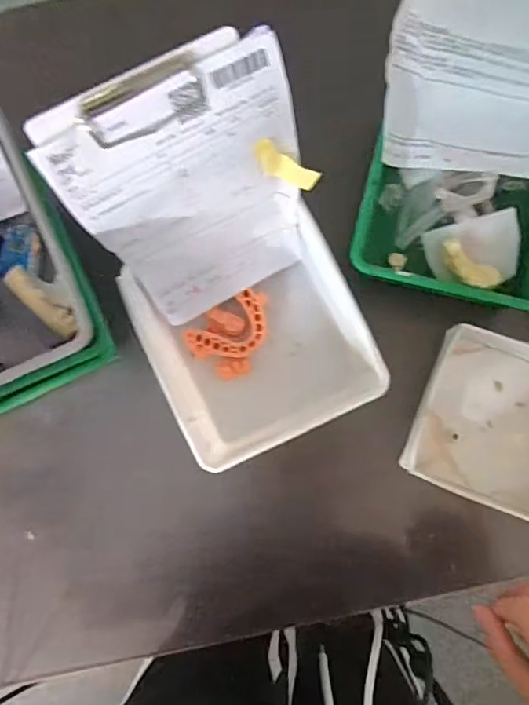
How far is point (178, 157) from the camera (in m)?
0.35
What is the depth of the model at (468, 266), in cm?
41.8
